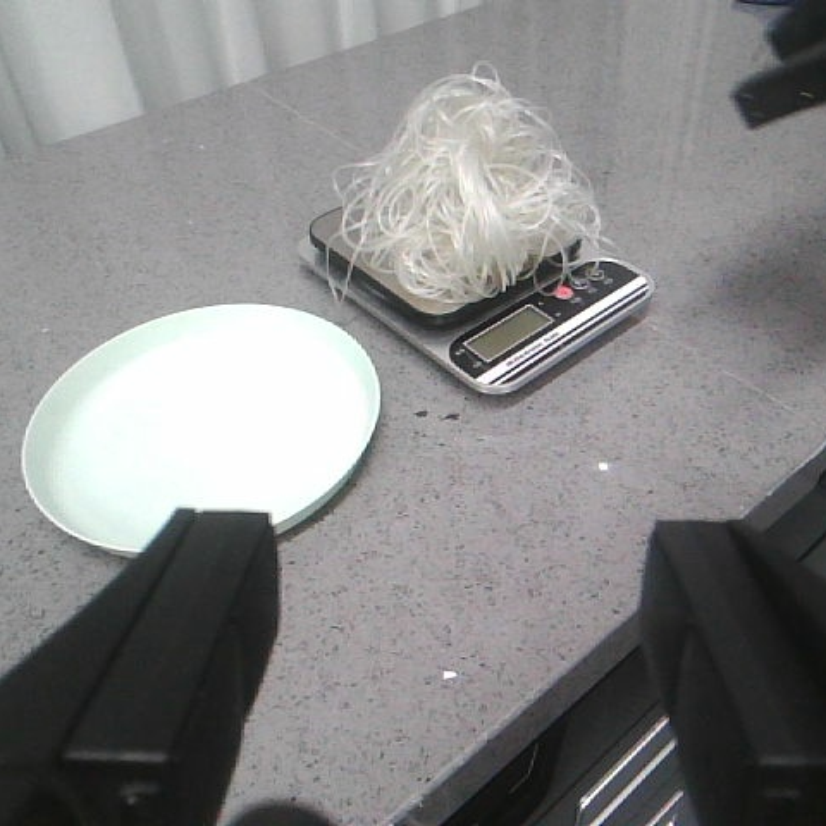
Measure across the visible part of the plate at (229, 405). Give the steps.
True size ≈ 18.1 cm
Opposite edges: (23, 452), (379, 398)
Size in pixels = √((379 − 23)² + (452 − 398)²) = 360 px
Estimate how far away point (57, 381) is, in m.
0.47
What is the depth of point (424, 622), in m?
0.37
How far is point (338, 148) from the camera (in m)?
0.71
